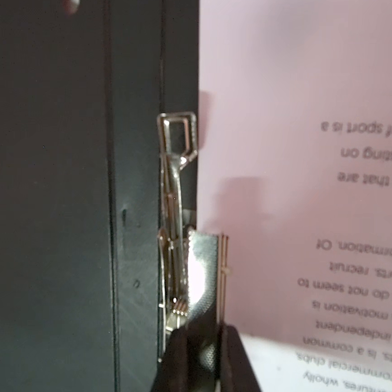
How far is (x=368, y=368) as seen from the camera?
0.346 ft

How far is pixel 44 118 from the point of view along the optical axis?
0.383ft

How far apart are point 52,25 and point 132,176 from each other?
5.8 centimetres

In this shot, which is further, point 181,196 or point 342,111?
point 181,196

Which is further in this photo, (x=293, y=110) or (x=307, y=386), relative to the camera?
(x=307, y=386)

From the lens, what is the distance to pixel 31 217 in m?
0.131

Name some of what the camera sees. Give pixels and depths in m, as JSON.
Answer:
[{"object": "spine clip", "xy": [175, 182], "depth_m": 0.108}]

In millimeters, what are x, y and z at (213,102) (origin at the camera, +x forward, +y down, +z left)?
(95, -28, -5)

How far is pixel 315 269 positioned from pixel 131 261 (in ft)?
0.225

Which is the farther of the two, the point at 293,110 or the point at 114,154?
the point at 114,154

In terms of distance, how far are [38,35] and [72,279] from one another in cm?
9.2

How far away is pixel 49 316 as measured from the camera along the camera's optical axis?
0.471ft

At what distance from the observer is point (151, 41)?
97 millimetres

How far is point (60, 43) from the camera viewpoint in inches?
4.22

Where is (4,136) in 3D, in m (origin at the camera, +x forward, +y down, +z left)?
(0.124, -0.023, 0.078)

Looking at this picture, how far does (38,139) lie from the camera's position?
12.0 cm

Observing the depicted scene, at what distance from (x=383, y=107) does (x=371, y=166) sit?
0.052 feet

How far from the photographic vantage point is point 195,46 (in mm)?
92
